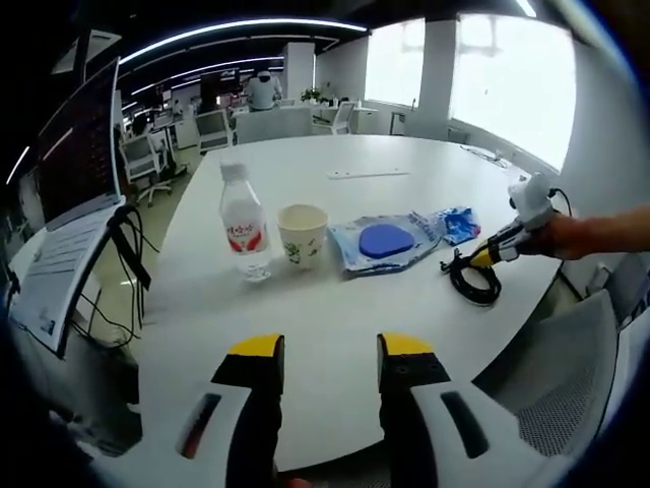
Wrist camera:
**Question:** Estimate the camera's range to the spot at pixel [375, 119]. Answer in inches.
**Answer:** 124.4

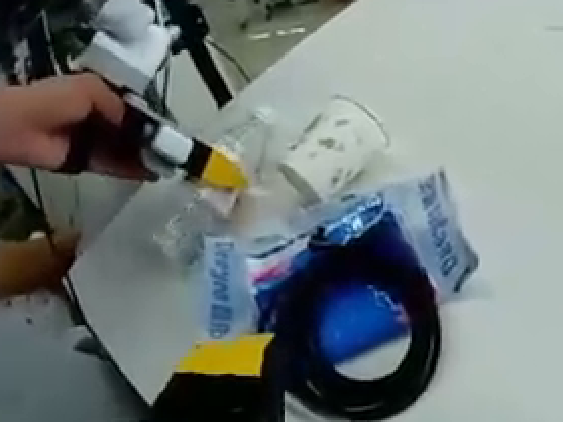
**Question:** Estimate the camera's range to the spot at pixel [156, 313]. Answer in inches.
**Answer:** 15.0

